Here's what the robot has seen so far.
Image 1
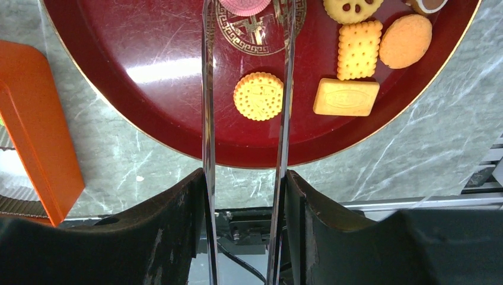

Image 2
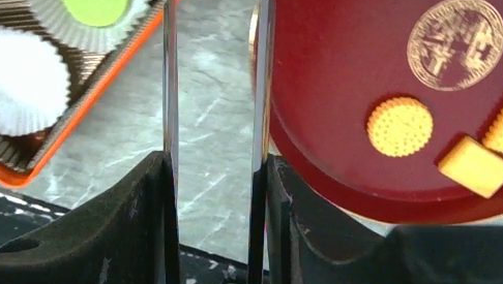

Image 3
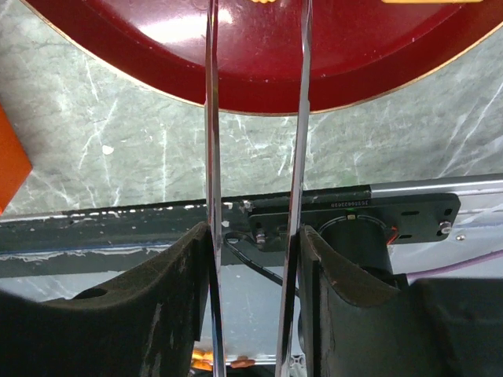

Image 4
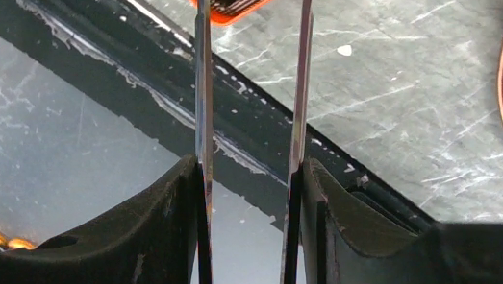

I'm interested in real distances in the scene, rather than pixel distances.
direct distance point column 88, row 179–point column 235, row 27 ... 27.3 cm
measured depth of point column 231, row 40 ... 32.2 cm
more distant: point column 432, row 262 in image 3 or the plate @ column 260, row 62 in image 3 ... point column 432, row 262 in image 3
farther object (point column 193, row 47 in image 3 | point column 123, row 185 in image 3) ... point column 123, row 185 in image 3
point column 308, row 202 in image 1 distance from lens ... 9.1 cm
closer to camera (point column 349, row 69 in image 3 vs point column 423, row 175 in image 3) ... point column 349, row 69 in image 3
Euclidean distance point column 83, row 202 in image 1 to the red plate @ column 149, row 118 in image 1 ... 21.0 cm
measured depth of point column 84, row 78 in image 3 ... 24.2 cm
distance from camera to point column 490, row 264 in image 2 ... 3.4 cm
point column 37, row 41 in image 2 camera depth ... 29.1 cm
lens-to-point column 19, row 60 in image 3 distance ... 23.5 cm
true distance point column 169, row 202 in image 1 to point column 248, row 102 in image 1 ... 16.0 cm
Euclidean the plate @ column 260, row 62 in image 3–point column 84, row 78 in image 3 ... 12.4 cm
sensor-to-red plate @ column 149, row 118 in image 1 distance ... 25.0 cm
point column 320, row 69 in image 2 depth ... 33.2 cm
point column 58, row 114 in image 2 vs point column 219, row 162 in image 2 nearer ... point column 58, row 114 in image 2
